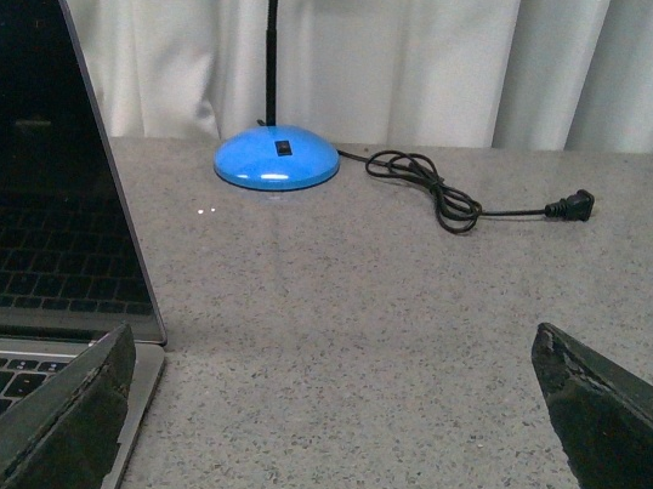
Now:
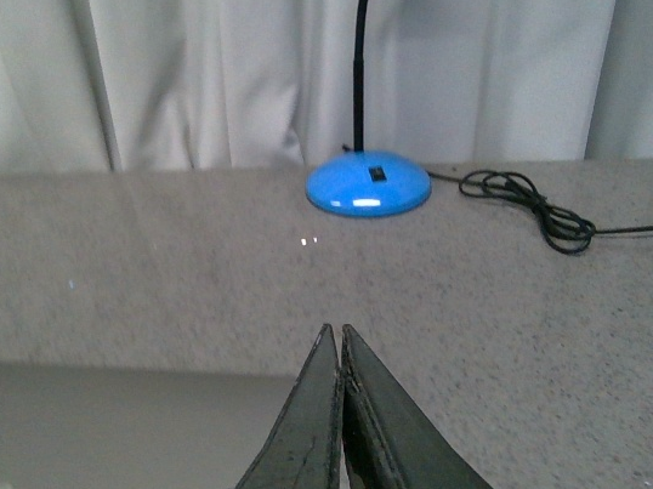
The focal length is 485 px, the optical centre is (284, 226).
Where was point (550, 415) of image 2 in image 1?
[404, 383]
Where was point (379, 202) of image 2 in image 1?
[284, 176]
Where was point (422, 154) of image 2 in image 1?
[337, 134]
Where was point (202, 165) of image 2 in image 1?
[114, 133]
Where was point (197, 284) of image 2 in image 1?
hidden
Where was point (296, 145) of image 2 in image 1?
[211, 116]
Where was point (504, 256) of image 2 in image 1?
[395, 233]
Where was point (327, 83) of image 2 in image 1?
[242, 54]
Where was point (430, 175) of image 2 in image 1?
[340, 153]
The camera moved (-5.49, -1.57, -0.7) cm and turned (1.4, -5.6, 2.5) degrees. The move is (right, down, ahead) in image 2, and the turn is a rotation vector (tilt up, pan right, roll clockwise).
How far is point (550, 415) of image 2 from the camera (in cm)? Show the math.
Match in image 1: (404, 383)
Lens distortion: small
Without the rotation = (404, 383) rotated by (-1.4, 5.6, -2.5) degrees = (464, 395)
Parallax in x = 464 - 550 = -86 px
Pixels from centre = 464 - 284 = 180 px
Depth = (focal length * move right - pixels from centre * move ahead) / parallax = (485 * (-5.49) - 180 * (-0.7)) / (-86) = (-2662.65 - (-126)) / (-86) = -2536.65 / (-86) = 29.5 cm
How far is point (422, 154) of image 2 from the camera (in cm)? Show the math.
Match in image 1: (337, 134)
Lens distortion: small
Without the rotation = (337, 134) rotated by (-1.4, 5.6, -2.5) degrees = (381, 142)
Parallax in x = 381 - 422 = -41 px
Pixels from centre = 381 - 284 = 97 px
Depth = (focal length * move right - pixels from centre * move ahead) / parallax = (485 * (-5.49) - 97 * (-0.7)) / (-41) = (-2662.65 - (-67.9)) / (-41) = -2594.75 / (-41) = 63.3 cm
